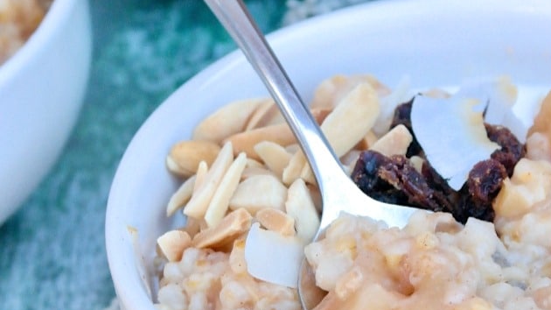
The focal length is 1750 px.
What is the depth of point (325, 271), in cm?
31.8
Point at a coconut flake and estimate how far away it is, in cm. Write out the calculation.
Position in the image: (452, 134)
Opposite edges: (438, 97), (466, 179)
Apparent span = sqrt((466 - 438)^2 + (179 - 97)^2) = 87 px
Real span ≈ 1.8 cm
Distance = focal length * real span / apparent span = 1750 * 1.8 / 87 = 36.2 cm
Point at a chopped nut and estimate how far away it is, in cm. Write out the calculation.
Position in the image: (225, 192)
Opposite edges: (208, 226), (243, 153)
Apparent span = sqrt((243 - 208)^2 + (226 - 153)^2) = 81 px
Real span ≈ 1.6 cm
Distance = focal length * real span / apparent span = 1750 * 1.6 / 81 = 34.6 cm
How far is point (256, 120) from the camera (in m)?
0.37
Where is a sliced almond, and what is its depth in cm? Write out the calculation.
Position in the image: (268, 135)
Opposite edges: (233, 145), (327, 113)
Apparent span = sqrt((327 - 233)^2 + (145 - 113)^2) = 99 px
Real span ≈ 2.1 cm
Distance = focal length * real span / apparent span = 1750 * 2.1 / 99 = 37.1 cm
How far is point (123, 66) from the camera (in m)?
0.47
